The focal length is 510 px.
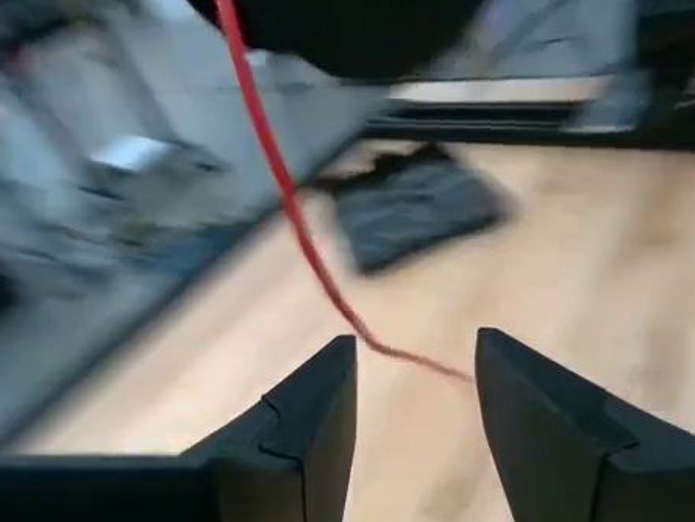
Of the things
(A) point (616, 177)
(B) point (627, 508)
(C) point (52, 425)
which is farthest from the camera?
(A) point (616, 177)

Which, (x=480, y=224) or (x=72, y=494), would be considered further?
(x=480, y=224)

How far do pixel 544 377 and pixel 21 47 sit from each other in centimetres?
297.4

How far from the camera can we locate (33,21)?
93.92 inches

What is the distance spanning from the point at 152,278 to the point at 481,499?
2.162m

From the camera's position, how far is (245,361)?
0.450 meters

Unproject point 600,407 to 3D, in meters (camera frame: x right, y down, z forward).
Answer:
(0.036, 0.021, 0.069)

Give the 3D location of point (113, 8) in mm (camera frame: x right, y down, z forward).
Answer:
(-1172, -1264, 2599)

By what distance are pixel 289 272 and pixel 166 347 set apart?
143 mm

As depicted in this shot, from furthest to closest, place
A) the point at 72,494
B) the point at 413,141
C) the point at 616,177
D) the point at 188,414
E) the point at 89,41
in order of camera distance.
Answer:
the point at 89,41
the point at 413,141
the point at 616,177
the point at 188,414
the point at 72,494

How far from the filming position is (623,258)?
1.325 feet

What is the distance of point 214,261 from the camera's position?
577mm

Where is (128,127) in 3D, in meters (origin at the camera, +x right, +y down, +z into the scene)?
(-1.349, -0.824, 3.197)

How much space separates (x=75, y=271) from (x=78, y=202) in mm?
685

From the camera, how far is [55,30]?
249.1cm

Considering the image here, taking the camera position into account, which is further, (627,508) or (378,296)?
(378,296)

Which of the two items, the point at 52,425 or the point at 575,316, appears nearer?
the point at 575,316

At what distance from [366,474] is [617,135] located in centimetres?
43.1

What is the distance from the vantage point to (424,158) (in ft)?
2.055

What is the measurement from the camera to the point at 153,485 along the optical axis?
3.4cm

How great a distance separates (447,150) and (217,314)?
334 millimetres

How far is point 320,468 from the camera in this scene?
73 mm

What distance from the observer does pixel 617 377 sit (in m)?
0.322
